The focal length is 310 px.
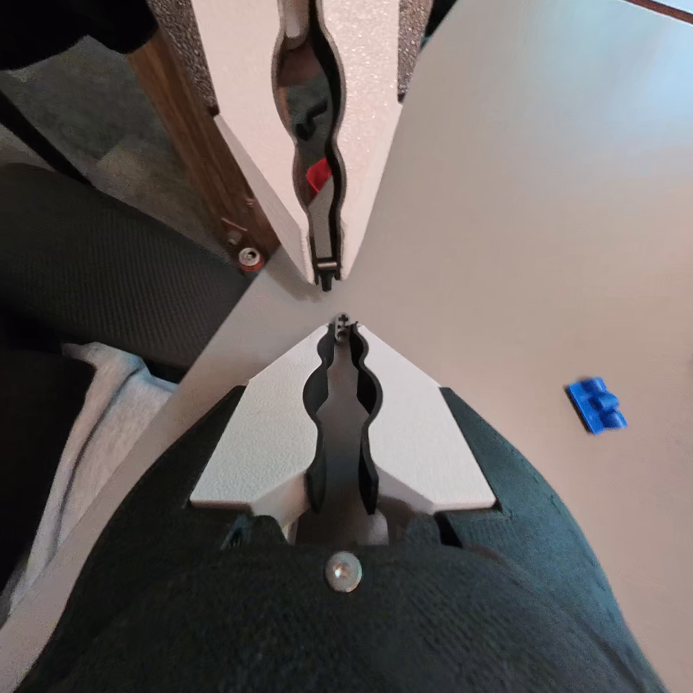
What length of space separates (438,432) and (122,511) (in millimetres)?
71

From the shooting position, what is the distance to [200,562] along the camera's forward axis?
0.049 meters

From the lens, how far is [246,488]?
0.065 m

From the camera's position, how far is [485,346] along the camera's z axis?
0.156 meters

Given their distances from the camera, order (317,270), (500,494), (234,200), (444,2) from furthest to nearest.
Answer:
(234,200) > (444,2) > (317,270) > (500,494)

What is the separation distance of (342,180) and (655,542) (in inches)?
7.73

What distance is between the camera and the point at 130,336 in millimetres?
188

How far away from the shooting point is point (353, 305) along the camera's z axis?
6.34 inches

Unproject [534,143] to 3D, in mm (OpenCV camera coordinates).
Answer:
(115, -125, 196)

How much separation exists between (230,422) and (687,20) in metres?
0.407

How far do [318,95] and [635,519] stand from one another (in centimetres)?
148.5

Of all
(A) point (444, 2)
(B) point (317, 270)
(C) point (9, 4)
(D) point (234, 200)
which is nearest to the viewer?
(B) point (317, 270)

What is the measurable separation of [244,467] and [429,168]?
7.58 inches

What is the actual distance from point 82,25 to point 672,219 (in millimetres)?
350

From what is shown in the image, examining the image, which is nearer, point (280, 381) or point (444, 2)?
point (280, 381)

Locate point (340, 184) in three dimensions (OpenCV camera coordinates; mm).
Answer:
(-2, -59, 116)

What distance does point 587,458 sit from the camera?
0.464ft

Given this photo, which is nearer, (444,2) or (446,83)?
(446,83)

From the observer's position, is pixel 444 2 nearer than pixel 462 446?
No

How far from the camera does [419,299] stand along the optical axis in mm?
163

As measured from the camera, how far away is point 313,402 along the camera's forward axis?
0.329 feet

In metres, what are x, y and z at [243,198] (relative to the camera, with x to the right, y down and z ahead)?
(-0.221, -0.314, 0.668)

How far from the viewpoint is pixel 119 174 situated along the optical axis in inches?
43.65
